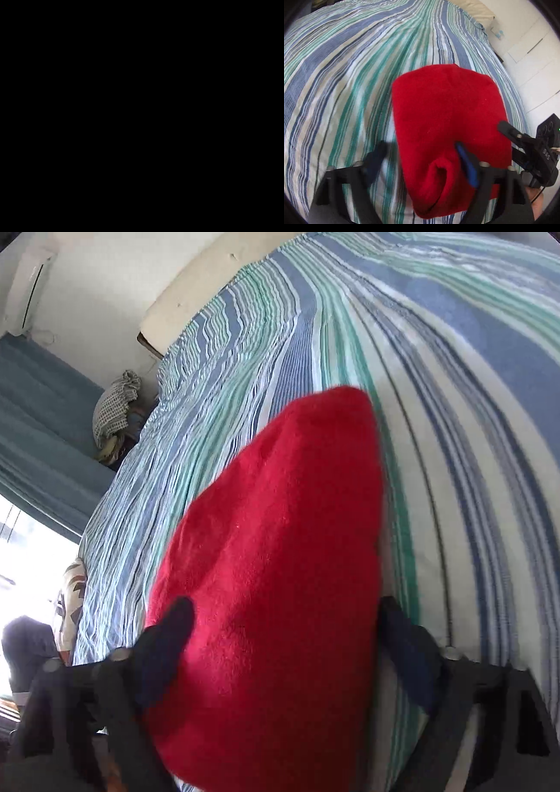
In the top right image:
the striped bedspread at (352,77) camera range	0.120 meters.
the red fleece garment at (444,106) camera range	0.121 meters.
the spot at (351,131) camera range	0.097 meters.
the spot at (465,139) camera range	0.114 meters.
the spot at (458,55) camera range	0.262 meters.
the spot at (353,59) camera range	0.131 meters.
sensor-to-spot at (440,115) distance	0.115 meters.
